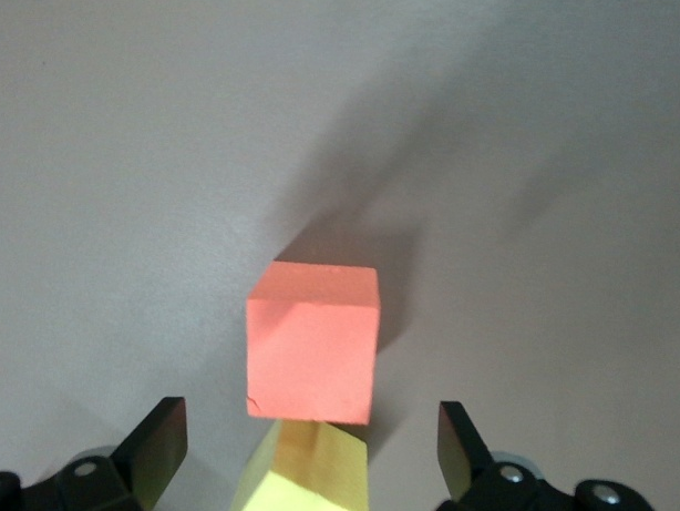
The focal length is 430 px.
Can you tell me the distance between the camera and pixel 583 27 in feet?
0.68

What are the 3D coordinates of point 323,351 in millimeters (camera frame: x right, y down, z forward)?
(-7, 44, 195)

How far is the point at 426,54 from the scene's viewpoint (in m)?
0.21

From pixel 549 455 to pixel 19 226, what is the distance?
1.169 feet

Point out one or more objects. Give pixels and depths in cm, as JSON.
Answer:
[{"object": "yellow block", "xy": [307, 478], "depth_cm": 22.6}, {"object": "loose orange block", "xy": [313, 343], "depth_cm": 19.4}]

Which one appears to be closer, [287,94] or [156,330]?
[287,94]

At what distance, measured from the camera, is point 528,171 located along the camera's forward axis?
227 mm

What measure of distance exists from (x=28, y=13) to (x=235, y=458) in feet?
0.93

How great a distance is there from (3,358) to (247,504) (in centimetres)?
18.6

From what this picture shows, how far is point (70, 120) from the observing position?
230mm

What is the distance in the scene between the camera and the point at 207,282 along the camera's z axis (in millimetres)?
252

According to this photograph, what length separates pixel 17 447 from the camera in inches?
11.51

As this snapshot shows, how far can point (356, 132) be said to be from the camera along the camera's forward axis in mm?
225

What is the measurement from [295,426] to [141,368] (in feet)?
0.34

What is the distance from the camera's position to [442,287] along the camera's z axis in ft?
0.81

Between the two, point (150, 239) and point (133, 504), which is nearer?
point (133, 504)

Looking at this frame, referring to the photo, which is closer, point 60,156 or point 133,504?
point 133,504

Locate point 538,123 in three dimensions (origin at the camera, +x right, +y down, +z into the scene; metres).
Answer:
(0.102, -0.068, 0.220)
